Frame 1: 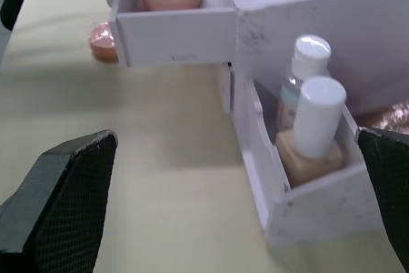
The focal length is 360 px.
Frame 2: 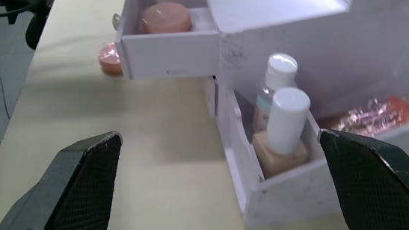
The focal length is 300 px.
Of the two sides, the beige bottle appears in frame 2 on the right.
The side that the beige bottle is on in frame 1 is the right.
